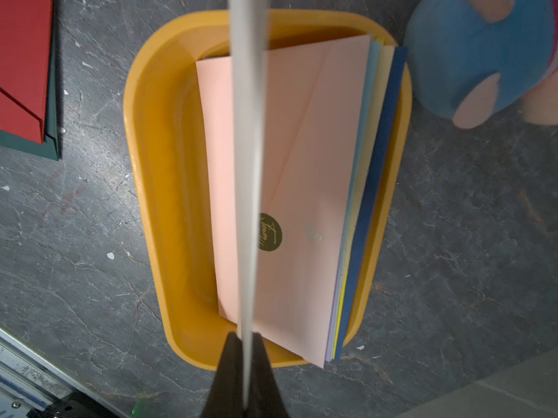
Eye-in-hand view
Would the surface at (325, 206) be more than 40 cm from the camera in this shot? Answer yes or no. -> no
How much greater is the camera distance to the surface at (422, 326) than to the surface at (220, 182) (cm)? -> The extra depth of the surface at (422, 326) over the surface at (220, 182) is 16.3 cm.
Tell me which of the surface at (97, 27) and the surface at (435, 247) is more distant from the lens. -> Between the surface at (435, 247) and the surface at (97, 27), the one that lies farther from the camera is the surface at (435, 247).
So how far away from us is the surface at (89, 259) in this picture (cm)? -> The estimated depth of the surface at (89, 259) from the camera is 20.5 cm.
